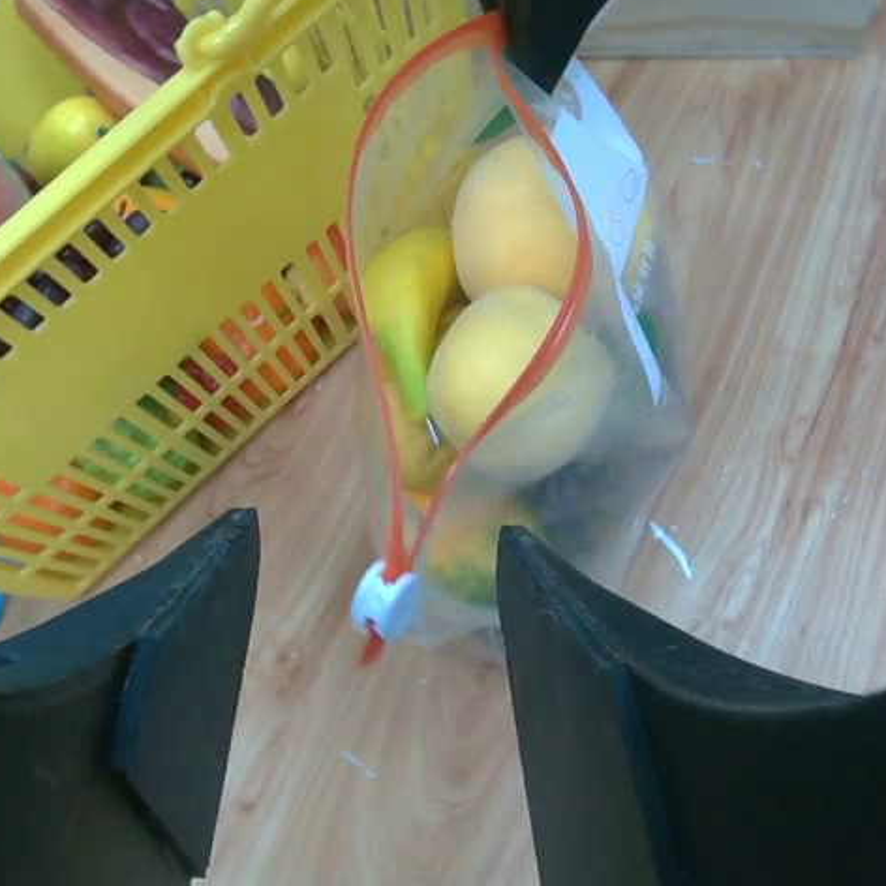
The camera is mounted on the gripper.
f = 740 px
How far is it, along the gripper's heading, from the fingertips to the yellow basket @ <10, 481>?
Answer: approx. 13.3 centimetres
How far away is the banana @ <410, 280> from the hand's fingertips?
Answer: approx. 13.4 centimetres
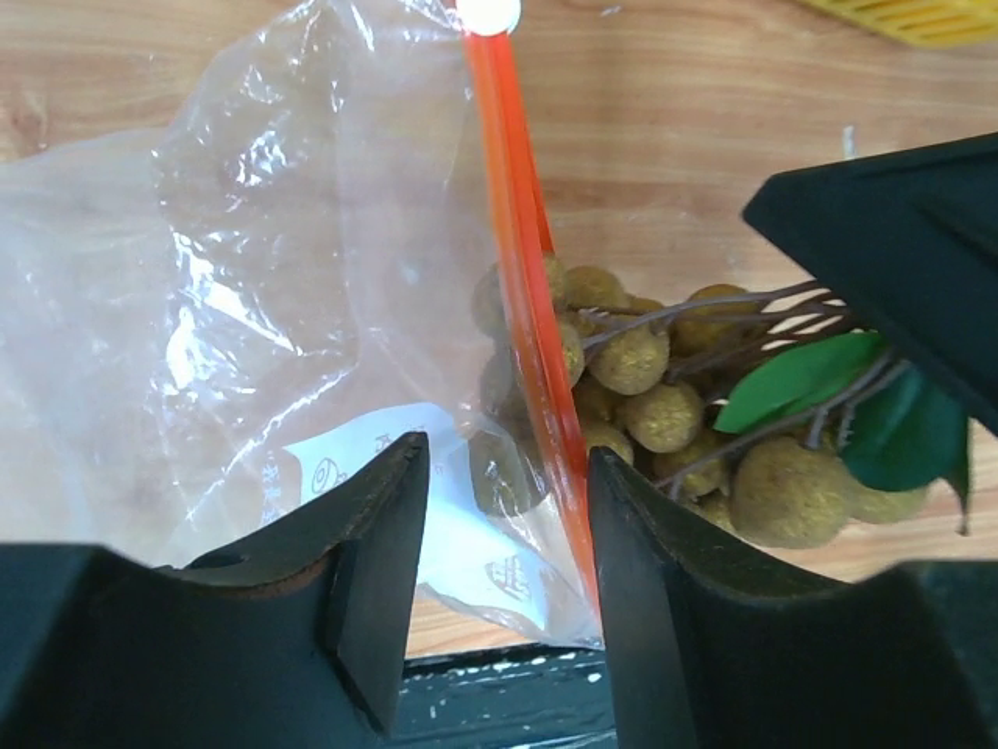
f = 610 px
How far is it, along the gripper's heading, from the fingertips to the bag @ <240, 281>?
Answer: approx. 13.6 centimetres
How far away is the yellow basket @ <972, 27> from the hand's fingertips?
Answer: approx. 31.4 centimetres
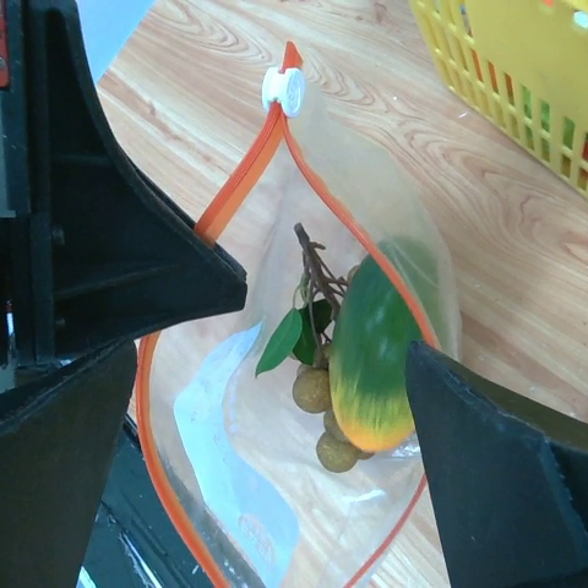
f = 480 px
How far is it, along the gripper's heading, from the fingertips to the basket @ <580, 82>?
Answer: approx. 14.7 centimetres
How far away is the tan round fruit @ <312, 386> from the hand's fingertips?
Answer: approx. 13.6 centimetres
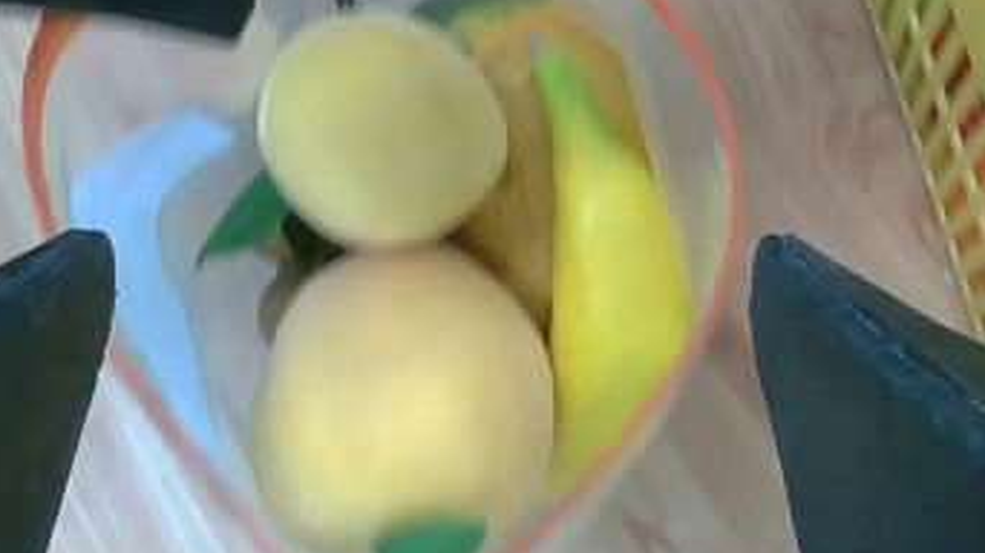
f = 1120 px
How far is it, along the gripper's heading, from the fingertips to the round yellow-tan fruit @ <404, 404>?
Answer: approx. 3.4 centimetres
